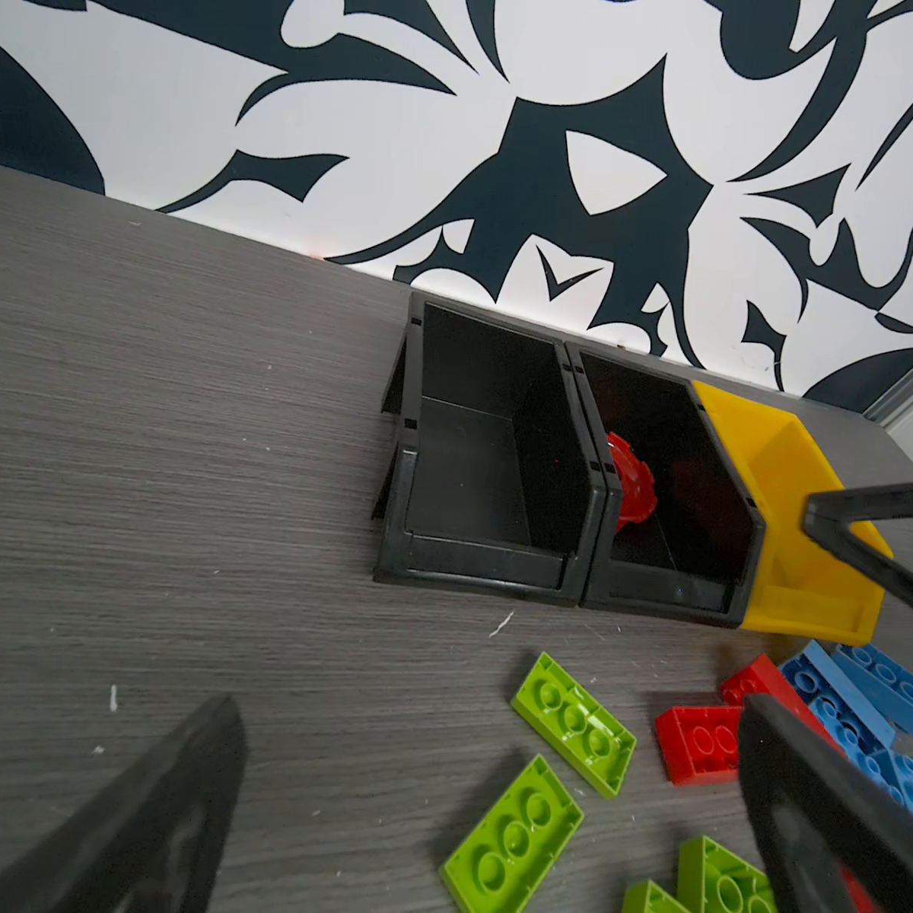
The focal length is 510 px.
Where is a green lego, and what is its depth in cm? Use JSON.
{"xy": [554, 701], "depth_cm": 27.5}
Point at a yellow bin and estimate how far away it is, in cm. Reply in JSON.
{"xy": [812, 597], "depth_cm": 36.4}
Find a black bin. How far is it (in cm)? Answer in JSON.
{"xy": [493, 496], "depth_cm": 36.9}
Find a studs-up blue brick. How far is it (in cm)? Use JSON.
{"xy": [894, 689], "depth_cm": 36.0}
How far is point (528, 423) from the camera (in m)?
0.40
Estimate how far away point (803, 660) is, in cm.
34.6
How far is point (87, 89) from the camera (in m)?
0.42
